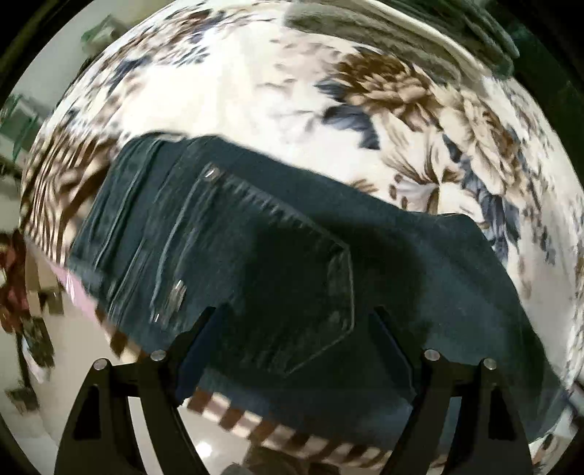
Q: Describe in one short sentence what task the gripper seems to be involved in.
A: It seems to be handling or folding a dark garment laid on a patterned cover.
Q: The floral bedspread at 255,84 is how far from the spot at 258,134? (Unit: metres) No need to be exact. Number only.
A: 0.08
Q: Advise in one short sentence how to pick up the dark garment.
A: Pinch a loose edge or fold of the fabric and lift it gently so it doesn't drag the cover beneath.
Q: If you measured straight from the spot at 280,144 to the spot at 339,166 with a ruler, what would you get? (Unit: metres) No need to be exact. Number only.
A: 0.06
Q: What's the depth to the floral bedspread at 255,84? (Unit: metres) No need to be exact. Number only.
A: 0.21
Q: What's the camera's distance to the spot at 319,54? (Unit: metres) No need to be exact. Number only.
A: 0.21
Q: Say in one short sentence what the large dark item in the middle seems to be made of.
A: It seems to be made of dark denim or a similar sturdy woven fabric.
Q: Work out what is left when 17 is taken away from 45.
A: 28
